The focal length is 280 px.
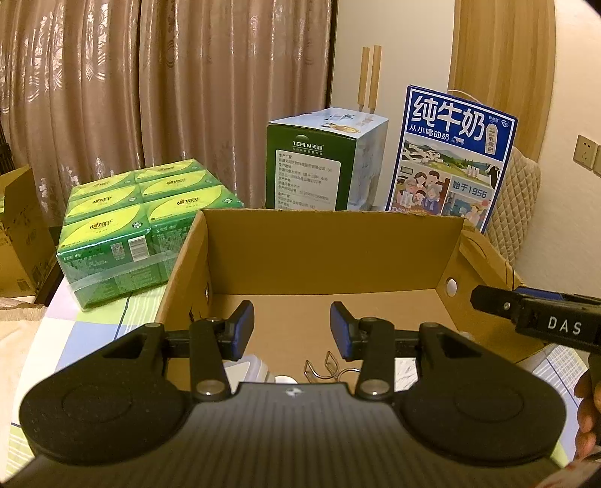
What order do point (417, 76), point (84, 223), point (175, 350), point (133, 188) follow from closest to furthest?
1. point (175, 350)
2. point (84, 223)
3. point (133, 188)
4. point (417, 76)

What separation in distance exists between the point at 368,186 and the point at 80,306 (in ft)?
1.64

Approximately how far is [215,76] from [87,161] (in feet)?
2.56

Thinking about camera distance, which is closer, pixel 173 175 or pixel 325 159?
pixel 325 159

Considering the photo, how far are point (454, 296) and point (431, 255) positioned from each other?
0.07 meters

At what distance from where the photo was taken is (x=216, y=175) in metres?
1.30

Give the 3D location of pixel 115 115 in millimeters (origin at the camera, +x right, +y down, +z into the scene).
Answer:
(-842, -582, 1038)

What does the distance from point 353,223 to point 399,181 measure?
29.0cm

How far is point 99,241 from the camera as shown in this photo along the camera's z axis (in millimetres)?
282

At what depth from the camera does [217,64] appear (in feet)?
3.43

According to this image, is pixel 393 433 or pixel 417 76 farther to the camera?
pixel 417 76

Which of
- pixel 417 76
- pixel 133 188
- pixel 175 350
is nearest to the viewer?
pixel 175 350

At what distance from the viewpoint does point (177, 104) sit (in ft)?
3.49

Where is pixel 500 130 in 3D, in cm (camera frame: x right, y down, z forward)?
(38.2, -20.1, 38.4)

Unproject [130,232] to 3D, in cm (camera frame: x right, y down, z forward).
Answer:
(-20.0, -0.8, 30.3)

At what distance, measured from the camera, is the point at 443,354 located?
69 mm

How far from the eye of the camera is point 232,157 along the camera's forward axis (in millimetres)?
1273

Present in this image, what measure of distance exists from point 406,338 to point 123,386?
0.09m

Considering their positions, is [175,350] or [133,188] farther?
[133,188]

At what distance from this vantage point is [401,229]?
32.0 cm

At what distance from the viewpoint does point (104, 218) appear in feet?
1.06

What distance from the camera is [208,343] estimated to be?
0.08m

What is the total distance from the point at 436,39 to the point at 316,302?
2.126 ft
